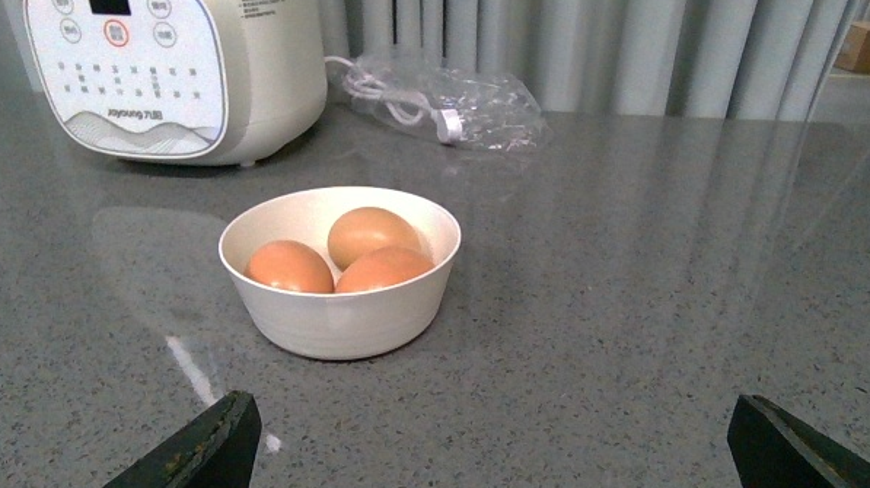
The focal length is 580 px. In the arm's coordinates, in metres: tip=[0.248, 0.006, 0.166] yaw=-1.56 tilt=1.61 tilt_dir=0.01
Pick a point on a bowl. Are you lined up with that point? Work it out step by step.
Bowl: pixel (359, 324)
Where the gripper would land if it went straight down: below the image
Error right in the image ≈ -0.043 m
Error up in the image ≈ 0.139 m
Image right, in the arm's axes = (cos(yaw), sin(yaw)) = (cos(-1.56), sin(-1.56)) = (0.011, -1.000)
Image up, in the arm's axes = (-sin(yaw), cos(yaw)) = (1.000, 0.011)
Move = error right × image right + error up × image up = -0.043 × (0.011, -1.000) + 0.139 × (1.000, 0.011) = (0.139, 0.045) m
New position = tip + move = (0.248, 0.006) + (0.139, 0.045) = (0.387, 0.051) m
Length of the move = √(0.139² + 0.045²) = 0.146 m
Lined up (within 0.02 m)? 0.146 ≥ 0.02, so no
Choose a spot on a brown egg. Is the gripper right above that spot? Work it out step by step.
Brown egg: pixel (287, 265)
Where the gripper would land if it went straight down: below the image
Error right in the image ≈ -0.079 m
Error up in the image ≈ 0.166 m
Image right, in the arm's axes = (cos(yaw), sin(yaw)) = (cos(-1.56), sin(-1.56)) = (0.011, -1.000)
Image up, in the arm's axes = (-sin(yaw), cos(yaw)) = (1.000, 0.011)
Move = error right × image right + error up × image up = -0.079 × (0.011, -1.000) + 0.166 × (1.000, 0.011) = (0.165, 0.081) m
New position = tip + move = (0.248, 0.006) + (0.165, 0.081) = (0.413, 0.087) m
Length of the move = √(0.165² + 0.081²) = 0.184 m
Lined up (within 0.02 m)? 0.184 ≥ 0.02, so no
